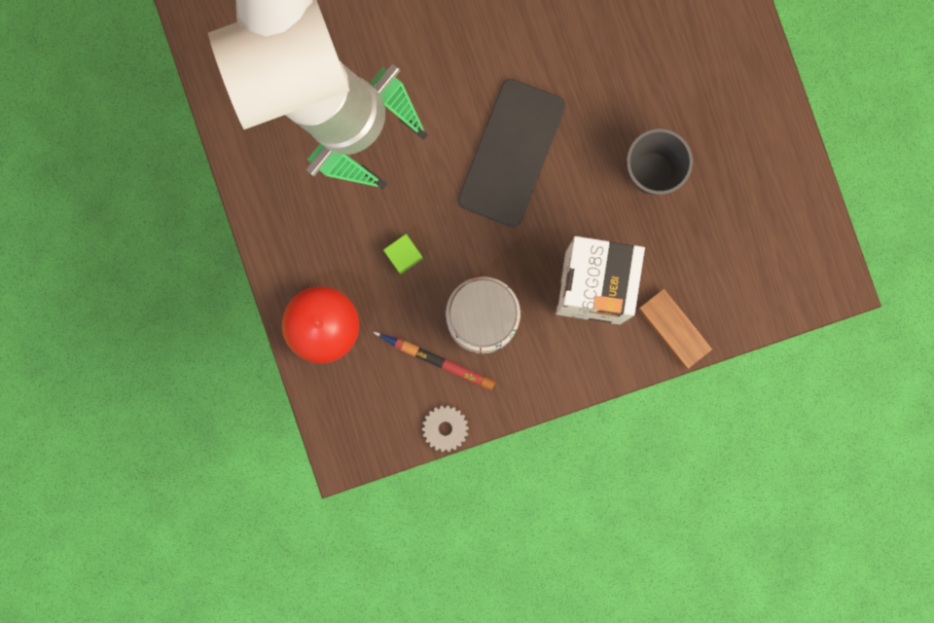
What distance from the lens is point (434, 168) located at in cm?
233.8

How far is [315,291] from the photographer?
7.453ft

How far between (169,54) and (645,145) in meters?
0.94

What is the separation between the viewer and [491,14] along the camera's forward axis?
7.702 feet

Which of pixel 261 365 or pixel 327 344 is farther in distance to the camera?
pixel 261 365

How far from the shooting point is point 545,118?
91.85 inches

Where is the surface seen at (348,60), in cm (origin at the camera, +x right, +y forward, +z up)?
(-13.1, 234.5, 27.8)

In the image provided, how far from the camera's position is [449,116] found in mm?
2342

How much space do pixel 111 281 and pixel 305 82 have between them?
47.64 inches

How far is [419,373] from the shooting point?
2327 millimetres

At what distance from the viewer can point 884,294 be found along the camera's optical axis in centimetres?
296.4

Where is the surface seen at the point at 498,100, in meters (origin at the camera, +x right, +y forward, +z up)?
(0.035, 2.334, 0.233)

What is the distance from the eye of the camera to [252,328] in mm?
2962

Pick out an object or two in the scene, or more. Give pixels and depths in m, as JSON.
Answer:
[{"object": "cup", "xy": [659, 162], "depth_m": 2.335}, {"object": "block", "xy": [674, 329], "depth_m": 2.302}]

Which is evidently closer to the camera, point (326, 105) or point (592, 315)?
point (326, 105)

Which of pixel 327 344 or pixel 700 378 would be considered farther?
pixel 700 378

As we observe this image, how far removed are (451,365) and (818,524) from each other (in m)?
0.84

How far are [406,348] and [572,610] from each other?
75.9 cm
